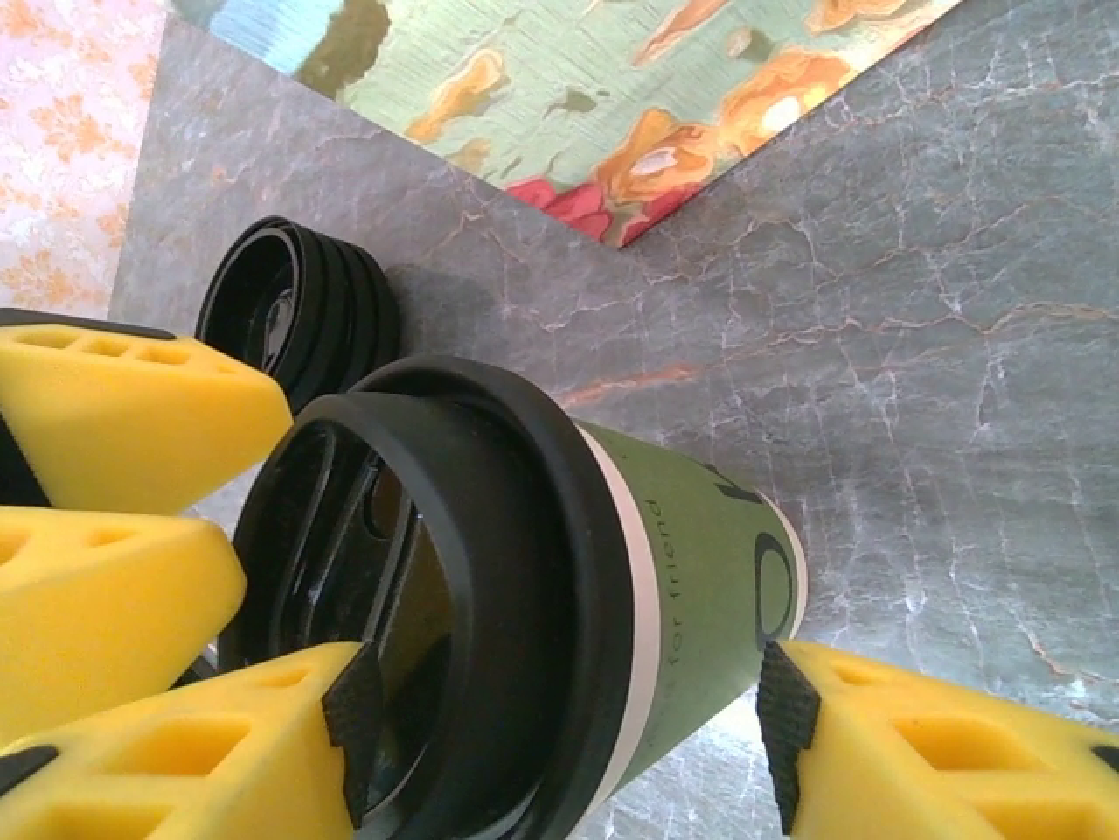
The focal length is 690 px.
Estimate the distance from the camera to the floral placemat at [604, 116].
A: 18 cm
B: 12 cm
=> A
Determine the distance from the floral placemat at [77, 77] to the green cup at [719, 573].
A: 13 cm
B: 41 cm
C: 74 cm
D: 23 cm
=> C
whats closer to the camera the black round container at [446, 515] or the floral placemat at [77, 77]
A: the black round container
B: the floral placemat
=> A
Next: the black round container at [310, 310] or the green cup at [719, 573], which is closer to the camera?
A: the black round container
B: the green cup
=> B
